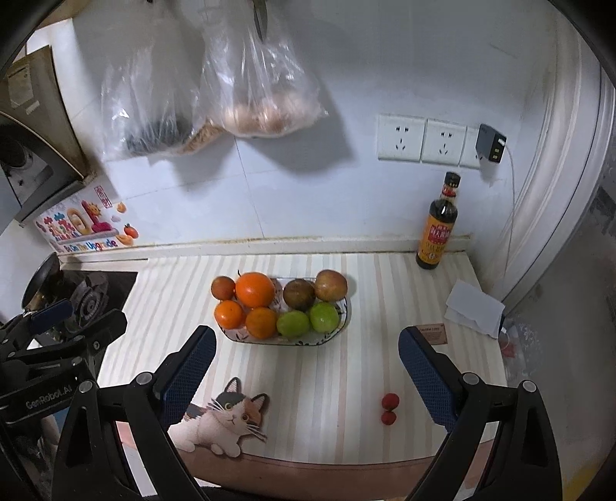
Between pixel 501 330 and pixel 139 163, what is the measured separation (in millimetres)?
903

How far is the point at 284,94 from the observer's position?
24.6 centimetres

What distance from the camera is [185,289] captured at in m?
0.564

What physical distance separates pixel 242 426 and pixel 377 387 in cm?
25.4

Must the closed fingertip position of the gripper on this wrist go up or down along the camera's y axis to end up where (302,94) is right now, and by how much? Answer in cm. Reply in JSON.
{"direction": "up", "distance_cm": 25.0}

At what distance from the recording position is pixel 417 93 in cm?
28.9

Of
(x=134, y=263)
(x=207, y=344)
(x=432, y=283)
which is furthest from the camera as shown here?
(x=134, y=263)

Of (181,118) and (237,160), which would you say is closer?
(181,118)

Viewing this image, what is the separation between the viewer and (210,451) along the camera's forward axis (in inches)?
12.05

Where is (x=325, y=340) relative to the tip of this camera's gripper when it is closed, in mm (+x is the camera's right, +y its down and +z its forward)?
(34, 109, 293)

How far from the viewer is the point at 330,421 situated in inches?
13.45

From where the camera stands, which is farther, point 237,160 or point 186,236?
point 186,236

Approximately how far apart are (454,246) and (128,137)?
0.743m

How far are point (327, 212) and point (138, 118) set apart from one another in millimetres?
417

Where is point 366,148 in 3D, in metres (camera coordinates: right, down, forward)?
(0.110, -0.206, 0.389)

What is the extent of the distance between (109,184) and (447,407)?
29.11 inches

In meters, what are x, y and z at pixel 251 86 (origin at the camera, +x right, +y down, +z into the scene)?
(-0.068, -0.218, 0.232)

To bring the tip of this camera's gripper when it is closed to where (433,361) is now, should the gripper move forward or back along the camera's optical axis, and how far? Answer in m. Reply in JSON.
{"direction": "back", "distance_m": 0.051}

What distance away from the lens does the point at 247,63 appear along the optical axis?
0.211 metres

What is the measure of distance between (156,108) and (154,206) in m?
0.331

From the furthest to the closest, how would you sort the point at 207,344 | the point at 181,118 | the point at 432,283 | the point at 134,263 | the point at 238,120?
the point at 134,263 → the point at 432,283 → the point at 181,118 → the point at 238,120 → the point at 207,344

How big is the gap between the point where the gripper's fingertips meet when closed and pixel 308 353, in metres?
0.332

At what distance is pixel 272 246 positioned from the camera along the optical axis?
0.590 metres

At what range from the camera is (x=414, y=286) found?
0.501 metres

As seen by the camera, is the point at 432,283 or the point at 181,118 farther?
the point at 432,283

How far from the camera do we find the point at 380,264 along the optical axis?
1.815 ft

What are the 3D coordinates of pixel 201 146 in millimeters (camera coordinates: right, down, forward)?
(-187, -205, 358)
